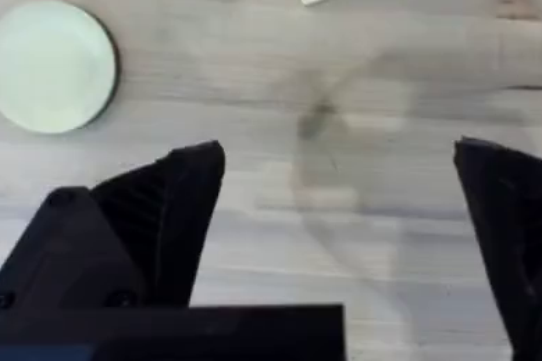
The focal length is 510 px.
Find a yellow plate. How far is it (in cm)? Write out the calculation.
Pixel: (49, 56)
Edges: (49, 2), (49, 132)
Span in pixels = 132 − 2 = 130 px
True span ≈ 11.4 cm
Distance = focal length × true span / span in pixels = 510 × 11.4 / 130 = 44.7 cm
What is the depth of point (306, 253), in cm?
45.0
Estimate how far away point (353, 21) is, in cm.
44.0
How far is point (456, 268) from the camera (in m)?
0.45
